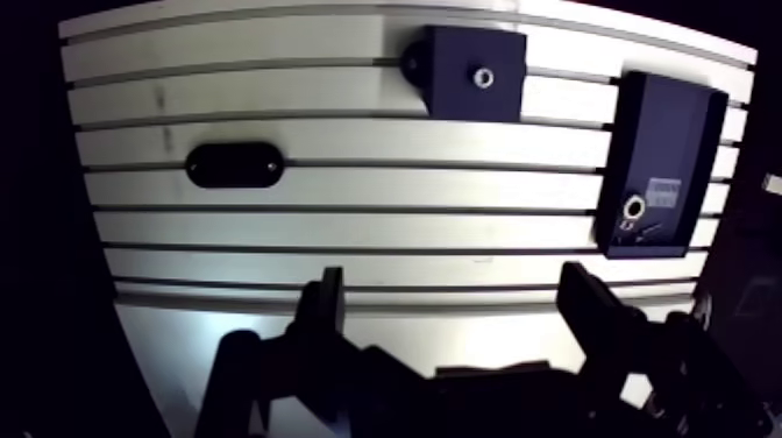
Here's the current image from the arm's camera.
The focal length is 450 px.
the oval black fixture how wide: 4.5 cm
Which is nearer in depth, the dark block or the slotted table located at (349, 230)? the dark block
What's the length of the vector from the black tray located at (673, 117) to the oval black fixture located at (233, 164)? 47.0 cm
